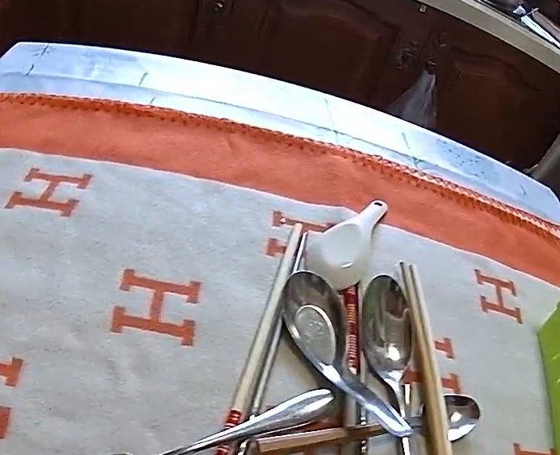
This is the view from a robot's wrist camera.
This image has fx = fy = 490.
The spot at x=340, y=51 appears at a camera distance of 90.7cm.
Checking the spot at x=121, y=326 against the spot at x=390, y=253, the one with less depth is the spot at x=121, y=326.
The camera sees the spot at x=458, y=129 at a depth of 101.6cm.
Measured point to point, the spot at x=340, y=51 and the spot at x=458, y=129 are 30.9cm apart.
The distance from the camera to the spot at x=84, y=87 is 41.5cm.
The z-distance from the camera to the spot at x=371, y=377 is 27.4cm.
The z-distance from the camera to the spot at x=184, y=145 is 37.7cm.
